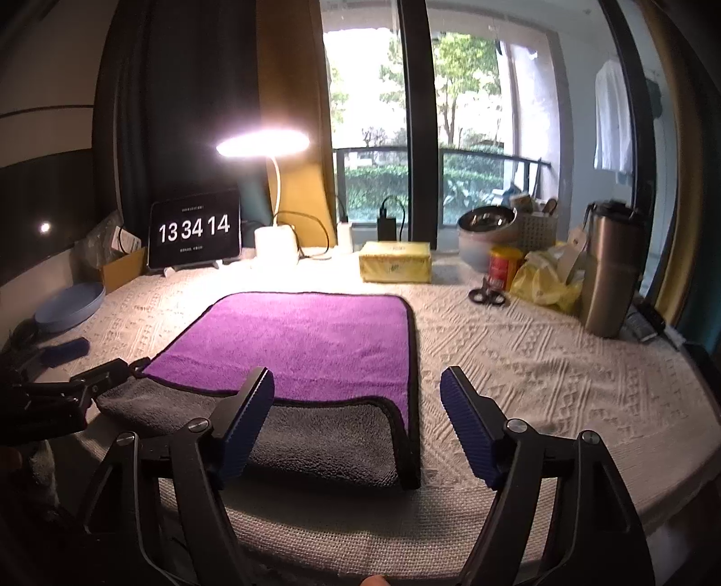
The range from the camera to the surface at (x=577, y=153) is 1.47 metres.
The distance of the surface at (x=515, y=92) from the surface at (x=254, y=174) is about 2.78 metres.
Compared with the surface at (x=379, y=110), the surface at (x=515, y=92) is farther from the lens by 0.73 metres.
